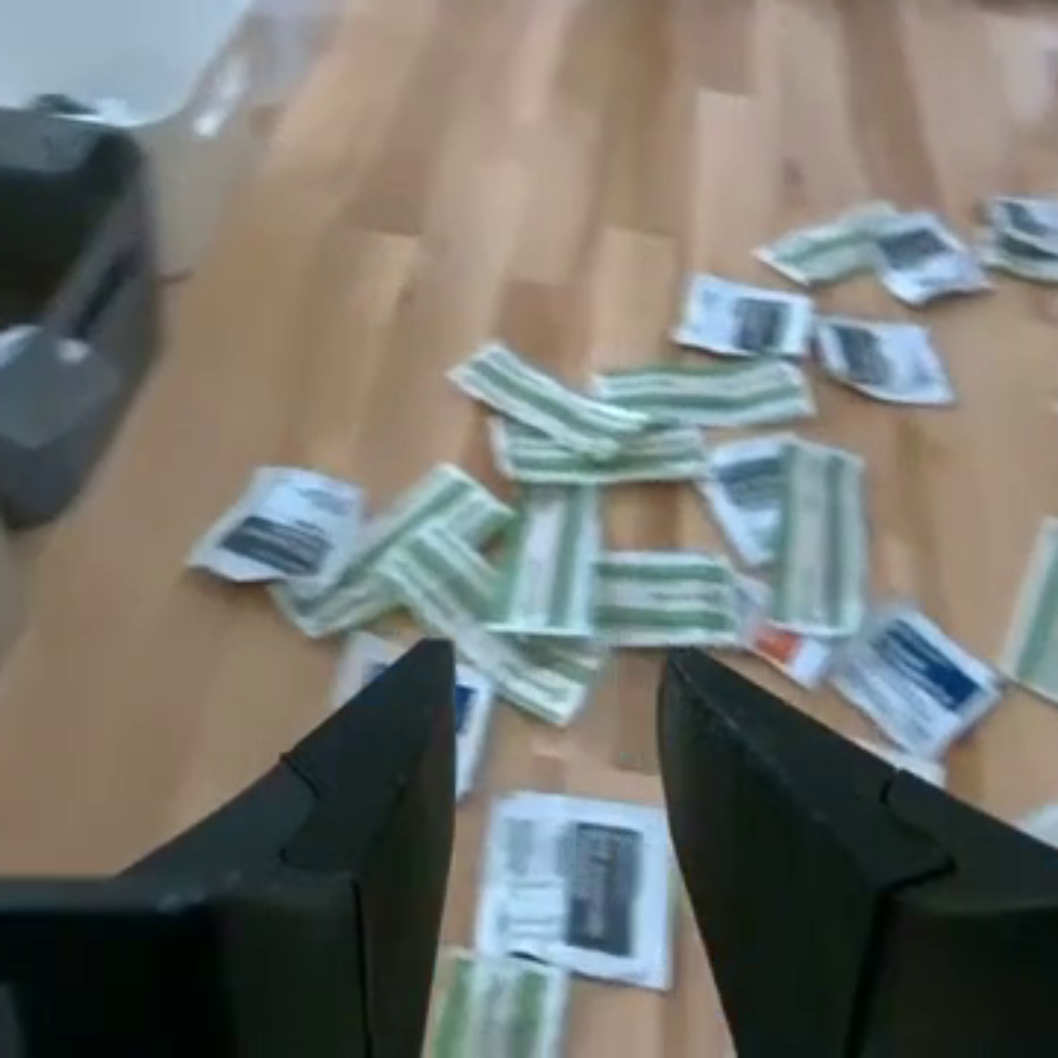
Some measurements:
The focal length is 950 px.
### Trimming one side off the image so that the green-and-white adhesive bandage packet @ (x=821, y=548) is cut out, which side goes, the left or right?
Right

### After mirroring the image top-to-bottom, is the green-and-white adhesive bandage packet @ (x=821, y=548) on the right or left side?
Right

